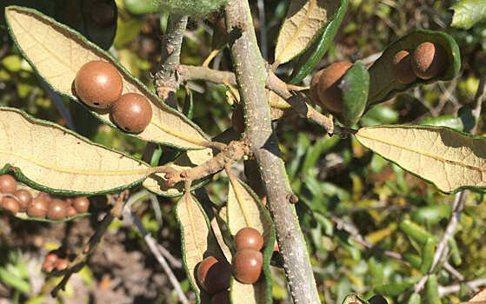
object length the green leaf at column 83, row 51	41 millimeters.
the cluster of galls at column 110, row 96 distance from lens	112 millimeters.
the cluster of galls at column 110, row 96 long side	15 millimeters.
